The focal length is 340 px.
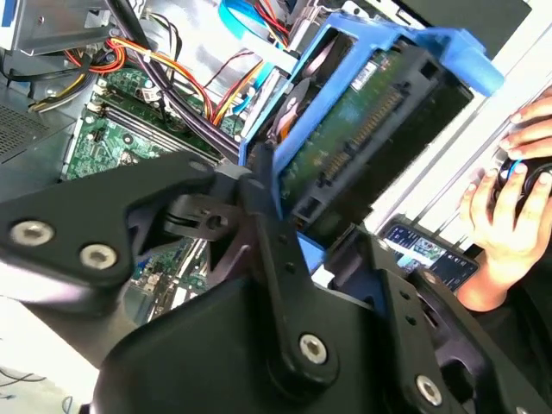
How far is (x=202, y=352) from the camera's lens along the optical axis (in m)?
0.061

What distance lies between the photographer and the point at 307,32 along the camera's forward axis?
0.701ft

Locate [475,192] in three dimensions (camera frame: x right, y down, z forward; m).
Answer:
(0.252, -0.016, 0.426)

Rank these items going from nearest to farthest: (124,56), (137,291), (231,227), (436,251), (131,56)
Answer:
(231,227) < (124,56) < (131,56) < (137,291) < (436,251)

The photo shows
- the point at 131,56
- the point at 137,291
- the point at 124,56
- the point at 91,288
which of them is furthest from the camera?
the point at 137,291

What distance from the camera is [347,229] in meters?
0.131

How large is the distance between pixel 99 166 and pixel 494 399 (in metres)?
0.422

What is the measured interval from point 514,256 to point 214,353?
0.500 metres

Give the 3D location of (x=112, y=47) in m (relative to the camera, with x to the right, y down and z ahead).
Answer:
(-0.143, -0.138, 0.297)

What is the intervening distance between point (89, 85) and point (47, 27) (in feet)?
0.448

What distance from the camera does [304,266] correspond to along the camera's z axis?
86 mm

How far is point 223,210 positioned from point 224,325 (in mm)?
43

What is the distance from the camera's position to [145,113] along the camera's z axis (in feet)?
1.145

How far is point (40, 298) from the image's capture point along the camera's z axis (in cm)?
6.0

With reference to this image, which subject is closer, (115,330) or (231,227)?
(115,330)

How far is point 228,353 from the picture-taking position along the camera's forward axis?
0.064 metres

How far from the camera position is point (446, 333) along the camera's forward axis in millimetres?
100

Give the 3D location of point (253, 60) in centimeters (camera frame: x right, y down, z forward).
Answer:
(-2.3, -15.2, 35.8)

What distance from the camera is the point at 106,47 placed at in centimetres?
32.1

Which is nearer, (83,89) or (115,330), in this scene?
(115,330)

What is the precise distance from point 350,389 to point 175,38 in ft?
1.009

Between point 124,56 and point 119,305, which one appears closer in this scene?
point 119,305

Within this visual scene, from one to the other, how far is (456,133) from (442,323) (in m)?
0.363
